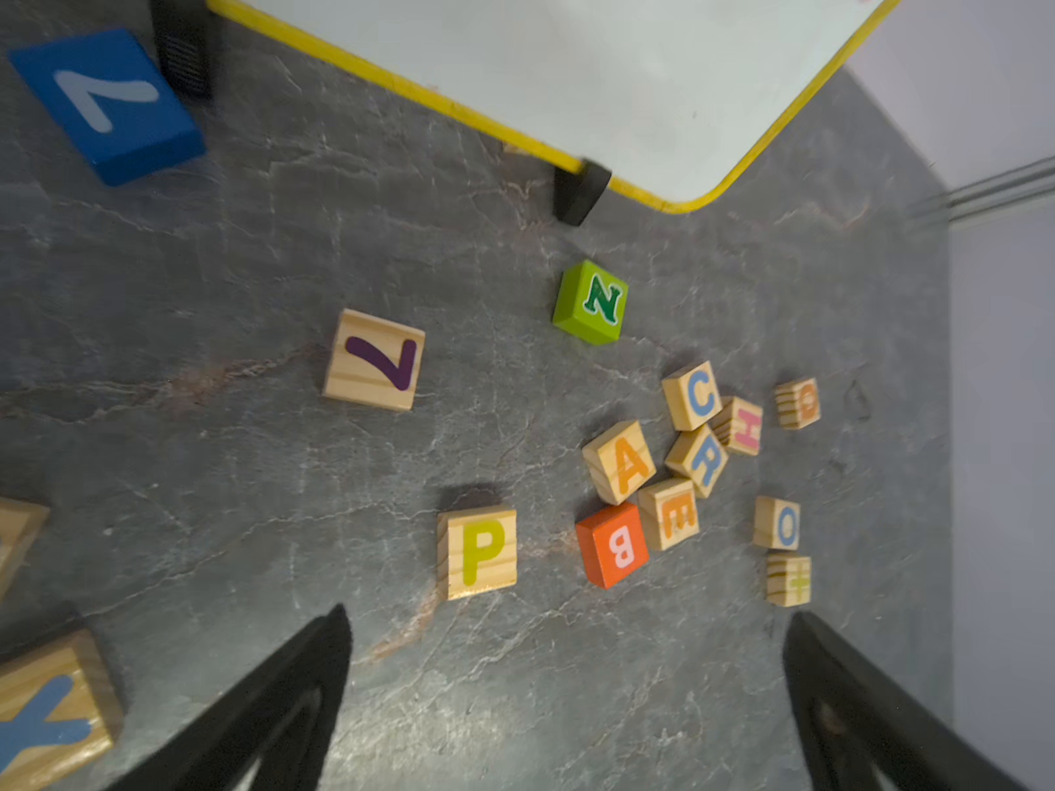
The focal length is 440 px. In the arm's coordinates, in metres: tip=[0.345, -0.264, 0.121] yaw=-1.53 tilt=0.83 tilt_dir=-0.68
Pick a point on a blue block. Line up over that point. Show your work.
Blue block: at (110, 103)
Where the gripper would land: (403, 552)
Offset right in the image ≈ -0.094 m
Offset up in the image ≈ 0.132 m
Image right, in the arm's axes = (cos(yaw), sin(yaw)) = (cos(-1.53), sin(-1.53)) = (0.041, -0.999)
Image up, in the arm's axes = (-sin(yaw), cos(yaw)) = (0.999, 0.041)
Move = offset right × image right + offset up × image up = -0.094 × (0.041, -0.999) + 0.132 × (0.999, 0.041) = (0.128, 0.099) m
Goal = tip + move = (0.345, -0.264) + (0.128, 0.099) = (0.473, -0.165) m
Length of the move = √(0.128² + 0.099²) = 0.162 m
Lined up before moving (within 0.02 m)? 0.162 ≥ 0.02, so no
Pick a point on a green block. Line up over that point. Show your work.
Green block: at (591, 300)
Where the gripper would land: (403, 552)
Offset right in the image ≈ 0.076 m
Offset up in the image ≈ 0.103 m
Image right, in the arm's axes = (cos(yaw), sin(yaw)) = (cos(-1.53), sin(-1.53)) = (0.041, -0.999)
Image up, in the arm's axes = (-sin(yaw), cos(yaw)) = (0.999, 0.041)
Move = offset right × image right + offset up × image up = 0.076 × (0.041, -0.999) + 0.103 × (0.999, 0.041) = (0.106, -0.072) m
Goal = tip + move = (0.345, -0.264) + (0.106, -0.072) = (0.451, -0.336) m
Length of the move = √(0.106² + (-0.072)²) = 0.128 m
Lined up before moving (within 0.02 m)? 0.128 ≥ 0.02, so no
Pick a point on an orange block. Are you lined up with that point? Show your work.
Orange block: at (612, 545)
Where the gripper would land: (403, 552)
Offset right in the image ≈ 0.095 m
Offset up in the image ≈ -0.006 m
Image right, in the arm's axes = (cos(yaw), sin(yaw)) = (cos(-1.53), sin(-1.53)) = (0.041, -0.999)
Image up, in the arm's axes = (-sin(yaw), cos(yaw)) = (0.999, 0.041)
Move = offset right × image right + offset up × image up = 0.095 × (0.041, -0.999) + (-0.006) × (0.999, 0.041) = (-0.002, -0.095) m
Goal = tip + move = (0.345, -0.264) + (-0.002, -0.095) = (0.343, -0.359) m
Length of the move = √((-0.002)² + (-0.095)²) = 0.095 m
Lined up (within 0.02 m)? 0.095 ≥ 0.02, so no
